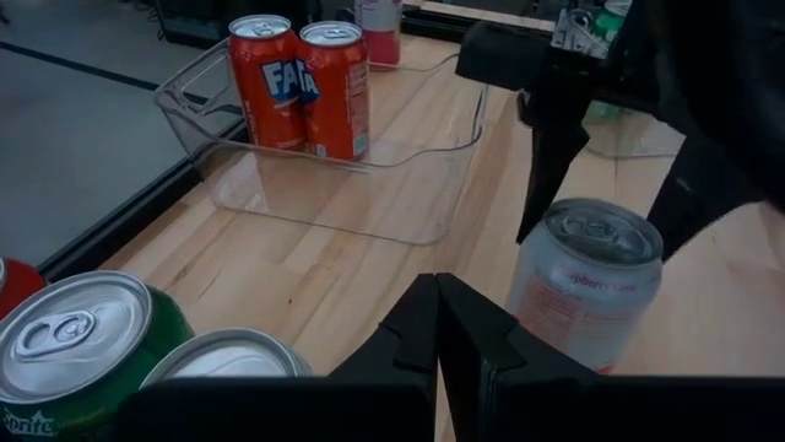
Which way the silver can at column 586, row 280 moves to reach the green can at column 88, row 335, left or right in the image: left.
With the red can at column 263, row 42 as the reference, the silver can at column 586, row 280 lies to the right in the picture.
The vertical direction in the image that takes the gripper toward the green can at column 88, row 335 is down.
